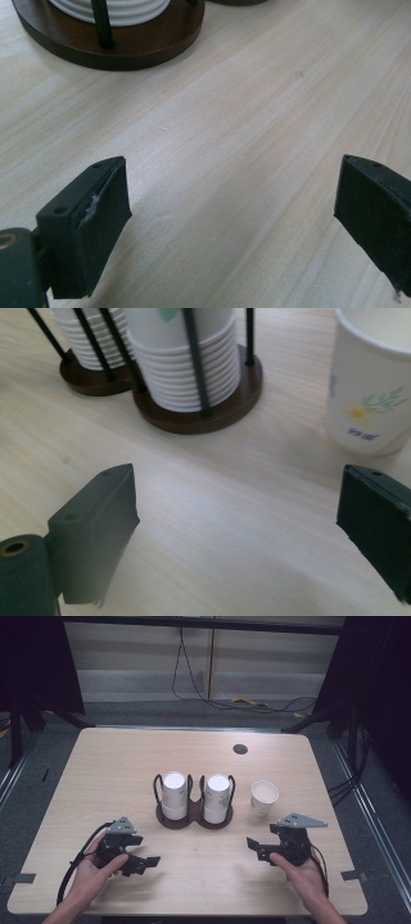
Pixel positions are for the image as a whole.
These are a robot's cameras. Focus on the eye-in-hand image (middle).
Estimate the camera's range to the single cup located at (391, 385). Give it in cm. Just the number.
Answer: 12.2
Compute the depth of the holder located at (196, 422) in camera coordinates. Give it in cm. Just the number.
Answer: 19.7
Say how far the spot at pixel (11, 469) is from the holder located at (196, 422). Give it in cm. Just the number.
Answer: 14.8
